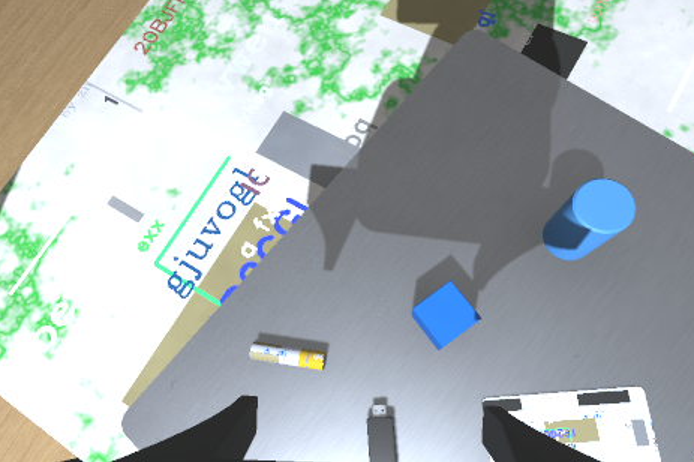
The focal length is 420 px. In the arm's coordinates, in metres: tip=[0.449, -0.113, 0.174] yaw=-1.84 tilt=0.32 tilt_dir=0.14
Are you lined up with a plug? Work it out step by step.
Plug: at (381, 437)
Going straight down, the gripper lands at: (380, 405)
Offset right in the picture ≈ 0.000 m
Offset up in the picture ≈ -0.016 m
Picture right, in the arm's axes = (cos(yaw), sin(yaw)) = (cos(-1.84), sin(-1.84)) = (-0.266, -0.964)
Picture up, in the arm's axes = (-sin(yaw), cos(yaw)) = (0.964, -0.266)
Move = offset right · picture right + offset up · picture up = 0.000 · (-0.266, -0.964) + (-0.016) · (0.964, -0.266) = (-0.015, 0.004) m
New position = tip + move = (0.449, -0.113) + (-0.015, 0.004) = (0.434, -0.109) m
Length of the move = √((-0.015)² + 0.004²) = 0.016 m
Lined up (within 0.02 m)? 0.016 < 0.02, so yes
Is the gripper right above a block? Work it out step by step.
Block: at (444, 315)
Going straight down, the gripper lands at: (380, 405)
Offset right in the picture ≈ 0.033 m
Offset up in the picture ≈ 0.049 m
Picture right, in the arm's axes = (cos(yaw), sin(yaw)) = (cos(-1.84), sin(-1.84)) = (-0.266, -0.964)
Picture up, in the arm's axes = (-sin(yaw), cos(yaw)) = (0.964, -0.266)
Move = offset right · picture right + offset up · picture up = 0.033 · (-0.266, -0.964) + 0.049 · (0.964, -0.266) = (0.038, -0.045) m
New position = tip + move = (0.449, -0.113) + (0.038, -0.045) = (0.487, -0.158) m
Length of the move = √(0.038² + (-0.045)²) = 0.059 m
Lined up (within 0.02 m)? 0.059 ≥ 0.02, so no
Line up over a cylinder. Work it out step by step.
Cylinder: at (589, 218)
Going straight down, the gripper lands at: (380, 405)
Offset right in the picture ≈ 0.101 m
Offset up in the picture ≈ 0.094 m
Picture right, in the arm's axes = (cos(yaw), sin(yaw)) = (cos(-1.84), sin(-1.84)) = (-0.266, -0.964)
Picture up, in the arm's axes = (-sin(yaw), cos(yaw)) = (0.964, -0.266)
Move = offset right · picture right + offset up · picture up = 0.101 · (-0.266, -0.964) + 0.094 · (0.964, -0.266) = (0.064, -0.122) m
New position = tip + move = (0.449, -0.113) + (0.064, -0.122) = (0.513, -0.235) m
Length of the move = √(0.064² + (-0.122)²) = 0.138 m
Lined up before the move (within 0.02 m)? 0.138 ≥ 0.02, so no
